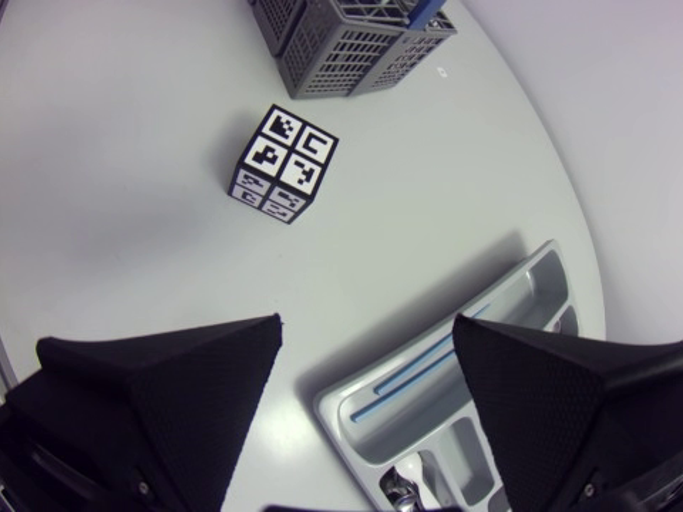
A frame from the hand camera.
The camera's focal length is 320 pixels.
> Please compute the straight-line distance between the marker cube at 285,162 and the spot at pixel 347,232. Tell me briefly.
Roughly 4.0 inches in a straight line.
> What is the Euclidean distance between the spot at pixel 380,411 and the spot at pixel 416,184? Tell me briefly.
Just about 9.5 inches.
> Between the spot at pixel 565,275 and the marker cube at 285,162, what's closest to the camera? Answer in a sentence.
I'd say the marker cube at 285,162.
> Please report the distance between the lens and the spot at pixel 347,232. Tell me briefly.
11.7 inches from the camera.
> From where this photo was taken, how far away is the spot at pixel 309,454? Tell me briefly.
Maybe 9.5 inches.
